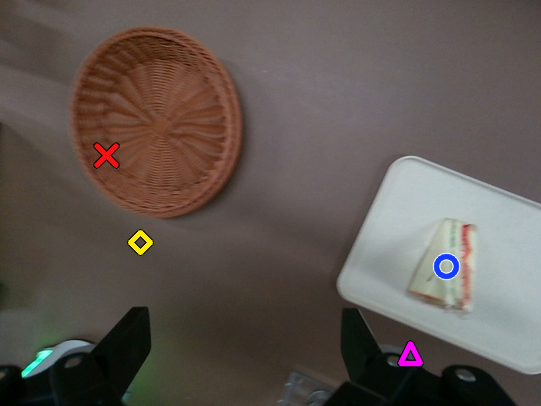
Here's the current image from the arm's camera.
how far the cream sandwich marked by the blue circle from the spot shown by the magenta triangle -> About 189 mm apart.
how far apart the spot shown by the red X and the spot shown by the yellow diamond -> It comes to 169 mm.
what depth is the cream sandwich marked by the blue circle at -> Close to 491 mm.
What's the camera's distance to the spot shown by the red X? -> 572 mm, roughly.
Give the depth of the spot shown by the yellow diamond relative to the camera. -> 617 mm from the camera.
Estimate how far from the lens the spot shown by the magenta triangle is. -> Roughly 576 mm.
